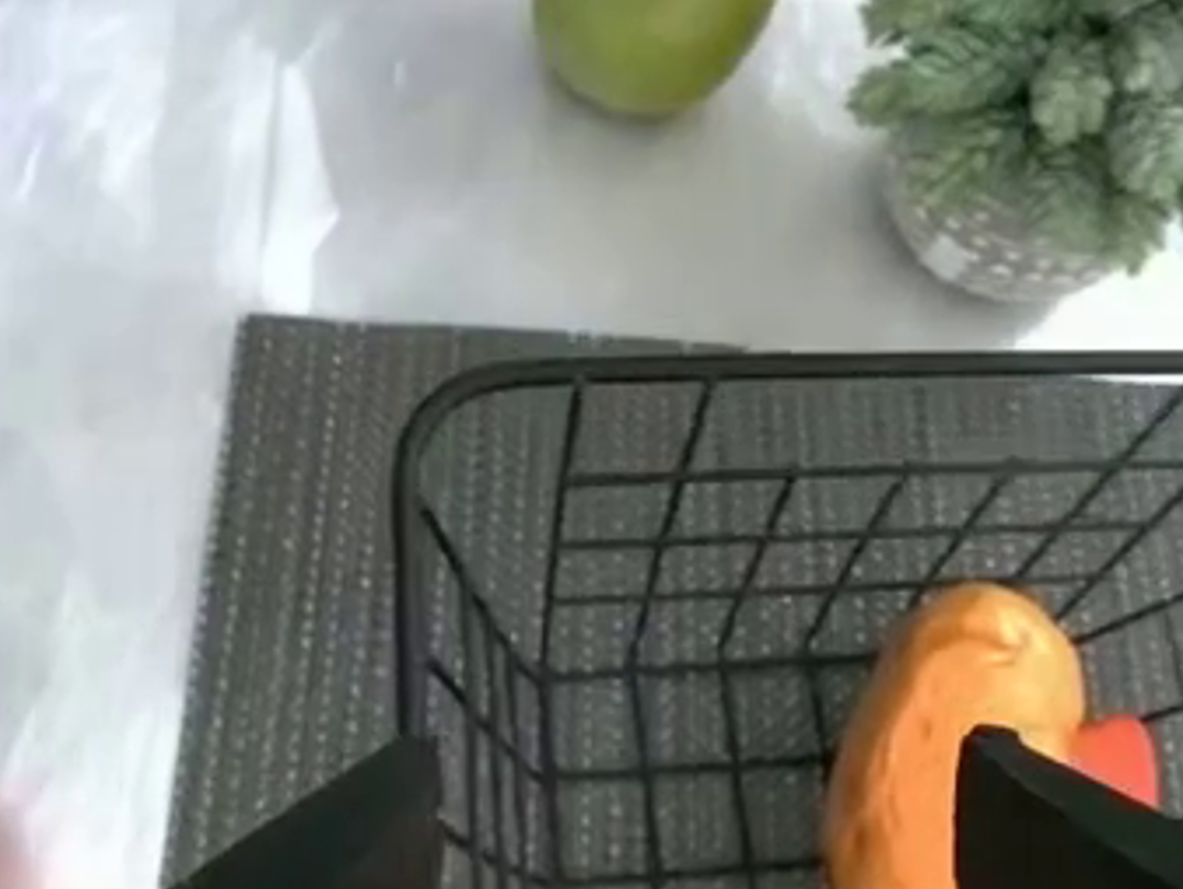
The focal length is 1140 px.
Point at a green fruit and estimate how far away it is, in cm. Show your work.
Position in the image: (642, 36)
Edges: (544, 49), (747, 49)
Size in the image = 747 − 544 = 203 px
Real size ≈ 6.6 cm
Distance from the camera = focal length × real size / size in the image = 1140 × 6.6 / 203 = 37.1 cm
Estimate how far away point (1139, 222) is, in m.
0.301
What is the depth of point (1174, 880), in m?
0.074
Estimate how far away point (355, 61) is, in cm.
39.2
